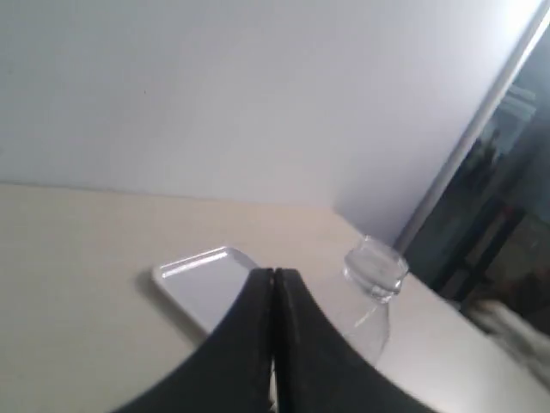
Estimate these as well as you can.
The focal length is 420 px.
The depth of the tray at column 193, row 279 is 56.1 cm.
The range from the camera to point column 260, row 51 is 71.1 cm.
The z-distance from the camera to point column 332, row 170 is 101.3 cm.
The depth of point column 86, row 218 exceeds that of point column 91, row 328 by 16.7 cm.
